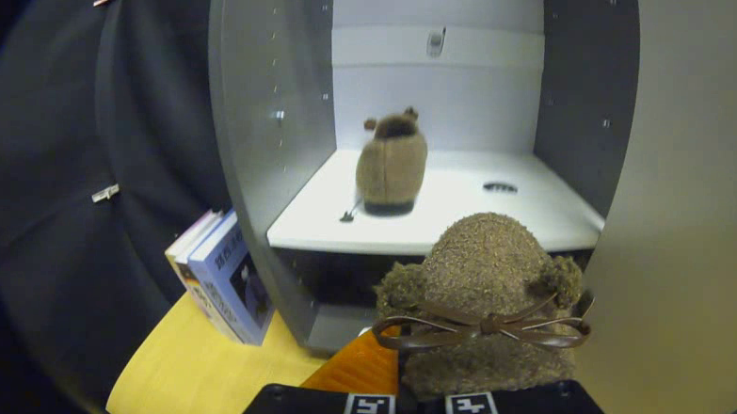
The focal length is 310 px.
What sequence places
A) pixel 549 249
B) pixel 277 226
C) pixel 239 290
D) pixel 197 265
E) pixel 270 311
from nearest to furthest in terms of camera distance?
pixel 549 249 < pixel 277 226 < pixel 197 265 < pixel 239 290 < pixel 270 311

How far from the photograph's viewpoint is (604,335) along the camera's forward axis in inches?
8.11

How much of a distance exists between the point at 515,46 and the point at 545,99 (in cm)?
10.9

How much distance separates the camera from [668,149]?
5.22 inches

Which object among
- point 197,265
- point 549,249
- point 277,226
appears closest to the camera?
point 549,249

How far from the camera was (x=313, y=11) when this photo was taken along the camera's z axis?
12.50 inches

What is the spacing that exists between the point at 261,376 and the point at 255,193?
0.392 metres

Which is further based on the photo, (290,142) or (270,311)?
(270,311)

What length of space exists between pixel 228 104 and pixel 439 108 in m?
0.345

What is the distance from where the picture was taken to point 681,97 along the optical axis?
4.21 inches

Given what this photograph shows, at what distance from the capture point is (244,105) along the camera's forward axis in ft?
0.739

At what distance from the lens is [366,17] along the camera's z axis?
386 millimetres

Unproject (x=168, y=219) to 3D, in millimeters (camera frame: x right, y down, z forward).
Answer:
(-558, 51, 719)

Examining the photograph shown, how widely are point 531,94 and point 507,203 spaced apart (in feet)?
0.840

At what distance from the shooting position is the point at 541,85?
397 millimetres

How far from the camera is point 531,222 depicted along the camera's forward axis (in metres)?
0.267

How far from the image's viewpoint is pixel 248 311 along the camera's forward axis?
47.7 cm

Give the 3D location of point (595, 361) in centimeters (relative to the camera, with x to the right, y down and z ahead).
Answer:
(21.7, 19.2, 21.2)

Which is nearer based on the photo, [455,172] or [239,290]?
[455,172]

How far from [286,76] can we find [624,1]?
1.146 ft

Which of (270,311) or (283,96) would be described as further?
(270,311)

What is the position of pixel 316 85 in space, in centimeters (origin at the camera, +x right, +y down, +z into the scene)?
(-7.5, -18.3, 38.1)

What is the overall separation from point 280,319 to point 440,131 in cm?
49.9
